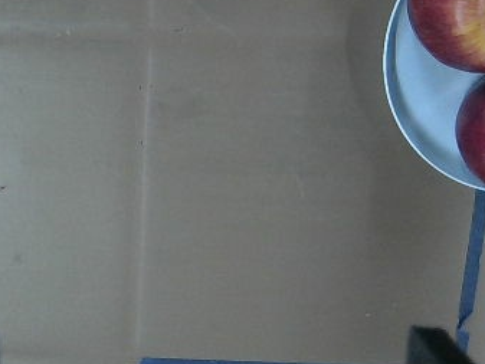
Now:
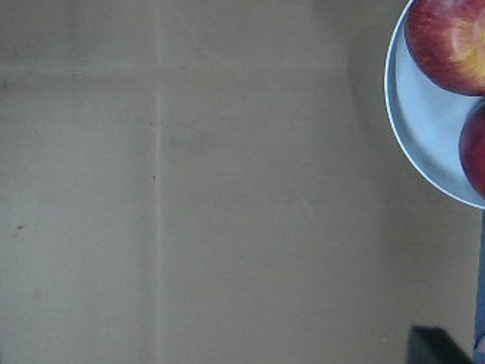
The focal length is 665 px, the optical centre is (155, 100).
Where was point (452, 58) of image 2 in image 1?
[455, 31]
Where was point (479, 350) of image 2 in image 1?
[463, 329]
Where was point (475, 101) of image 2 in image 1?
[476, 78]
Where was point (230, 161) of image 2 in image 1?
[220, 129]
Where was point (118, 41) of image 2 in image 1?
out of view
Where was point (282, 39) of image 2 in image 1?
[280, 5]
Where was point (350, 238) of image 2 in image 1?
[339, 212]
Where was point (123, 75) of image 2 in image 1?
[113, 35]
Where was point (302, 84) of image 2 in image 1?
[299, 52]
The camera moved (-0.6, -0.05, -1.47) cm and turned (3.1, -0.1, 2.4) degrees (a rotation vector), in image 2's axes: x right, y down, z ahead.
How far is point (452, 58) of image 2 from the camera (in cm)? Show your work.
Match in image 1: (455, 31)
Lens distortion: small
Corrected for the turn = (455, 31) rotated by (-3.1, 0.1, -2.4) degrees = (453, 55)
Parallax in y = 55 - 58 = -3 px, too small to triangulate
Depth ≈ 38.6 cm
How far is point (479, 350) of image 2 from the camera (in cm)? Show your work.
Match in image 1: (463, 329)
Lens distortion: small
Corrected for the turn = (463, 329) rotated by (-3.1, 0.1, -2.4) degrees = (481, 357)
Parallax in y = 357 - 350 = 7 px, too small to triangulate
Depth ≈ 47.8 cm
